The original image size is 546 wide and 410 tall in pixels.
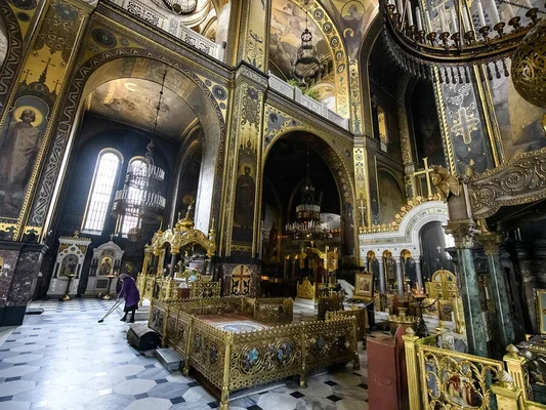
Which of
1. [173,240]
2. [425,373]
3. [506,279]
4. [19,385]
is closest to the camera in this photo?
[425,373]

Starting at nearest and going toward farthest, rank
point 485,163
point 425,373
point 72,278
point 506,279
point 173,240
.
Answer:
point 425,373 → point 506,279 → point 485,163 → point 173,240 → point 72,278

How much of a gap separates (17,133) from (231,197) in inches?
192

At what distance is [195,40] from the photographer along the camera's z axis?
8.72m

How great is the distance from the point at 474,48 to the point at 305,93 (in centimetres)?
948

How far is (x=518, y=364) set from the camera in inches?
59.0

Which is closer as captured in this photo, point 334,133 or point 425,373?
point 425,373

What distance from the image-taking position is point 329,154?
1189 cm

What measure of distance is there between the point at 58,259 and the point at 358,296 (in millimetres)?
12245

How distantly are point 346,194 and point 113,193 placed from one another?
1208 cm

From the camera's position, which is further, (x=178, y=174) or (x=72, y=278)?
(x=178, y=174)

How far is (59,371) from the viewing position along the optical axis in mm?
3137

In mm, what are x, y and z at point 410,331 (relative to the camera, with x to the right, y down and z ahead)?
(1132, 1044, 2075)

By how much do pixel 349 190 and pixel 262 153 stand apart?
16.9 ft

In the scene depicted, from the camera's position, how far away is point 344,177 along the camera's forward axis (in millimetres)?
11991

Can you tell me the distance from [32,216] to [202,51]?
690 cm

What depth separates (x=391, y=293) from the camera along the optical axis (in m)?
9.54

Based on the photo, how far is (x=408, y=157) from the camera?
50.1 feet

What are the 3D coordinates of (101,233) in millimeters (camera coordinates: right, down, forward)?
(-8629, 1413, 12408)

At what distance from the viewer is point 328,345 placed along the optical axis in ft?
11.8

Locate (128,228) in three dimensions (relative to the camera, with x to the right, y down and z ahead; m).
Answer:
(-7.84, 1.24, 13.37)

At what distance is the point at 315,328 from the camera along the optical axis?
349 cm

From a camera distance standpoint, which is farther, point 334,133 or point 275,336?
point 334,133
